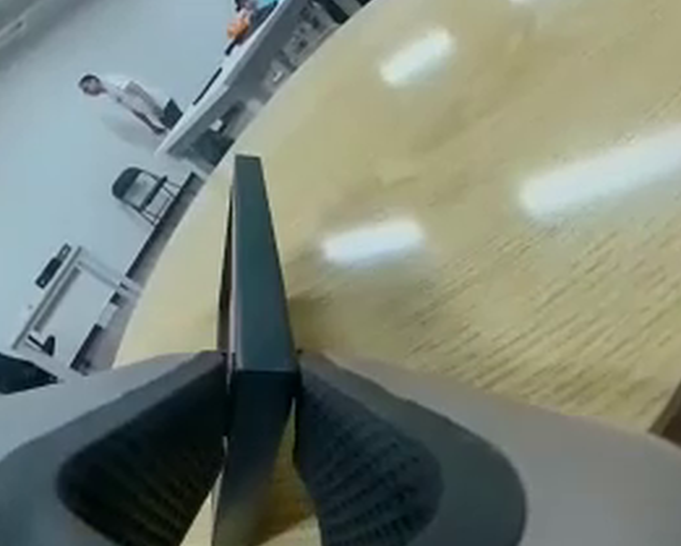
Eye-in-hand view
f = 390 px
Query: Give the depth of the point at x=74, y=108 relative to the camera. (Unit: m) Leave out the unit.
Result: 3.65
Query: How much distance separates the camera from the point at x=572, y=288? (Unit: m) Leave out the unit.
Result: 0.12
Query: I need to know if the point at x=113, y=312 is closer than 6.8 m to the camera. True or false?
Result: True
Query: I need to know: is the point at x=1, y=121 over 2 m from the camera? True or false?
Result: True
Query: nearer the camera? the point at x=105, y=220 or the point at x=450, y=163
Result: point at x=450, y=163
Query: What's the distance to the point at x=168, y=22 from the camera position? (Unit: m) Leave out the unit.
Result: 4.44
